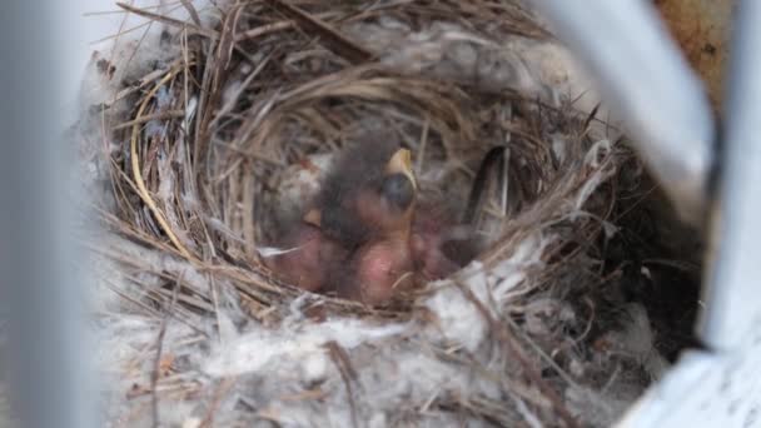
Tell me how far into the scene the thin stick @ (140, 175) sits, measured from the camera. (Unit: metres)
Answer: 0.298 m
